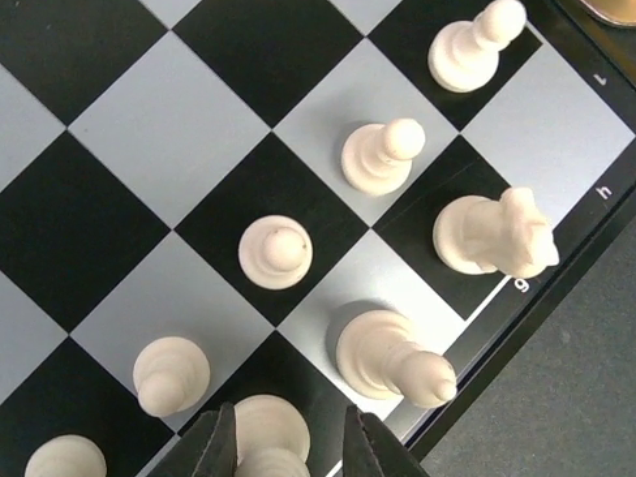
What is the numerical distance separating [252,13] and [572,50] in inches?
3.08

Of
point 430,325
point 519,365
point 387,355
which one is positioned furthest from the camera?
point 519,365

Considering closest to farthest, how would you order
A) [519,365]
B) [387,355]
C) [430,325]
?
[387,355]
[430,325]
[519,365]

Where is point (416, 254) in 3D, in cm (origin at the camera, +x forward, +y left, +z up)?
(11.9, -2.2, -0.4)

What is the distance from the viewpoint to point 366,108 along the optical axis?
0.119 m

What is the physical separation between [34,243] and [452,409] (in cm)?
10.0

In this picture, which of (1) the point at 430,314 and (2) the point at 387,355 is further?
(1) the point at 430,314

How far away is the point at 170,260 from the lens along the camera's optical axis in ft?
0.360

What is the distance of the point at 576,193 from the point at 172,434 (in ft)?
0.360

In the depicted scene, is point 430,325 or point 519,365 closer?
point 430,325

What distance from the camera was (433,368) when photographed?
0.084 m

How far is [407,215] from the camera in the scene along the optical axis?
0.392 ft

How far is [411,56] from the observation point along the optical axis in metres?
0.122

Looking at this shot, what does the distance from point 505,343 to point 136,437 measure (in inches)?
3.39

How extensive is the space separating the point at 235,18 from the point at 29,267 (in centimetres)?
7.1

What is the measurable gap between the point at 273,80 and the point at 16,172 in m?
0.059

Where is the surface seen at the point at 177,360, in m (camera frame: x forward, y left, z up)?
(0.101, 0.028, -0.025)

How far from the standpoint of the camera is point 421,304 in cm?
11.9

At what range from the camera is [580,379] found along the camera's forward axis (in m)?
0.142

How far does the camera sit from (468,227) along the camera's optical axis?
0.365ft

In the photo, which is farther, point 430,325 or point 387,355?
point 430,325

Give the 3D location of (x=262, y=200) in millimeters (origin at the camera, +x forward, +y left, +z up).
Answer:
(114, 12, 8)

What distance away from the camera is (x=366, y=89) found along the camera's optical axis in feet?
0.393
